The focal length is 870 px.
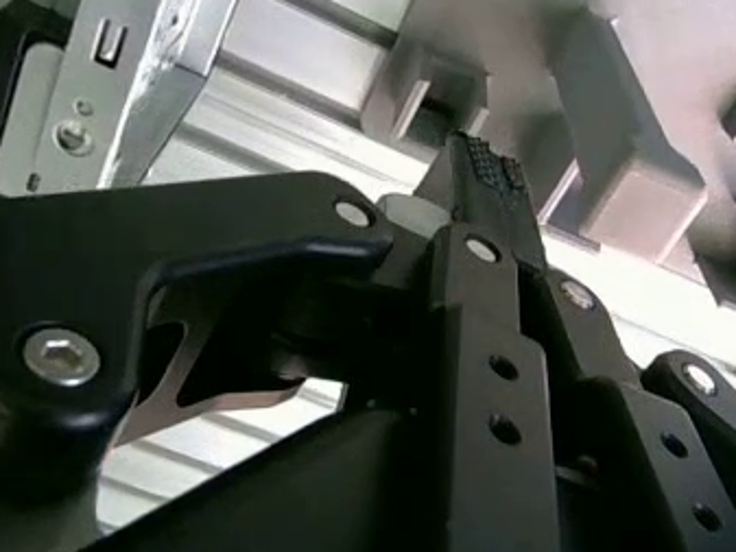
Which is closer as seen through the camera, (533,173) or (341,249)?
(341,249)

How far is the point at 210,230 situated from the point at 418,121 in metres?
0.260

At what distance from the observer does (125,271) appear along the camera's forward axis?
0.087 m

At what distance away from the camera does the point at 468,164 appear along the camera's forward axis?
6.10 inches

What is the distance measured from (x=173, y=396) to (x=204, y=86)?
0.299 m

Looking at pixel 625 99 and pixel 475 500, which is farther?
pixel 625 99

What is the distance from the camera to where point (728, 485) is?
106 mm

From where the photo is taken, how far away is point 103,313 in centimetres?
8.1

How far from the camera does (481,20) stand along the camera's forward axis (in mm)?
348

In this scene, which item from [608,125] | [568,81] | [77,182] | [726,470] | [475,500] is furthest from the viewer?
[568,81]

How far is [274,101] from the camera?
1.255ft

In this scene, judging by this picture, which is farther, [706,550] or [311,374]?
[311,374]

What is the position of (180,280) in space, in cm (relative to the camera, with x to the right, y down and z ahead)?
(-2.0, 0.0, 9.2)

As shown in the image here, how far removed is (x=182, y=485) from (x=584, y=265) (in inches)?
10.75

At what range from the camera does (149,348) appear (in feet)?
0.317

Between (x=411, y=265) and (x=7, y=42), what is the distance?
12.8 centimetres

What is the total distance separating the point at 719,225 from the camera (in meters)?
0.392

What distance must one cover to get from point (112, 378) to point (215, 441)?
0.440 m

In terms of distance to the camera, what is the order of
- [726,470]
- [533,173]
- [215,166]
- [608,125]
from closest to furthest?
[726,470], [608,125], [533,173], [215,166]

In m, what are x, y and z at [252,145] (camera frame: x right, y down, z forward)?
(-0.053, -0.060, 0.396)

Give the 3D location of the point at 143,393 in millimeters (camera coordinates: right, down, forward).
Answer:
(-25, 13, 98)

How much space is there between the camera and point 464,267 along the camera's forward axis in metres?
0.113
